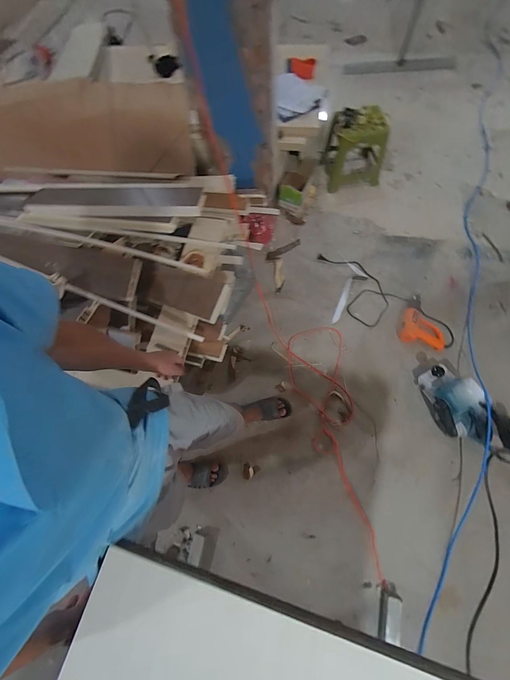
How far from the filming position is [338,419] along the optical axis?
1.299 meters

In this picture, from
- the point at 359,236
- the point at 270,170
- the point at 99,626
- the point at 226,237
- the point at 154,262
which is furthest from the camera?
the point at 359,236

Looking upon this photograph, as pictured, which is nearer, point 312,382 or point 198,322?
point 198,322

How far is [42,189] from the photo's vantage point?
134.2 cm

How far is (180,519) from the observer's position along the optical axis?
1.242 m

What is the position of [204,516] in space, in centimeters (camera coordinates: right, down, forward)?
(-21.9, 77.1, 124.4)

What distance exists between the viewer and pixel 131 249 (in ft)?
3.659

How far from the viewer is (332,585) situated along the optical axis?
1100 millimetres

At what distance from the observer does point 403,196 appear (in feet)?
5.890

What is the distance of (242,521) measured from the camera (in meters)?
1.222

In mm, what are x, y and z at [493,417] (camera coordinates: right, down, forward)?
(944, 309, 1129)

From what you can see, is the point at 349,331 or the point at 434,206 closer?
the point at 349,331

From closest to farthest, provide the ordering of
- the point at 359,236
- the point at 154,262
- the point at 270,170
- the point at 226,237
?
the point at 154,262 < the point at 226,237 < the point at 270,170 < the point at 359,236

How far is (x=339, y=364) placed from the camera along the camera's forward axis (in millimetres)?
1408

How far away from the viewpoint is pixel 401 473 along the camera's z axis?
1.293m

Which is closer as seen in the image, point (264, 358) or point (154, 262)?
point (154, 262)

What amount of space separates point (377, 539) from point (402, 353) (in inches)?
32.21

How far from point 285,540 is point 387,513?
18.31 inches

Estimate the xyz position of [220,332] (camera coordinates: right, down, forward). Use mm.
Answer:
(-134, -28, 1119)

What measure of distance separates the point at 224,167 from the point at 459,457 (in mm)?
1781

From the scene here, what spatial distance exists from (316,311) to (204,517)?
44.20 inches

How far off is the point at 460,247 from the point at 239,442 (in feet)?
5.296

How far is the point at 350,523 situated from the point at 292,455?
0.343 m
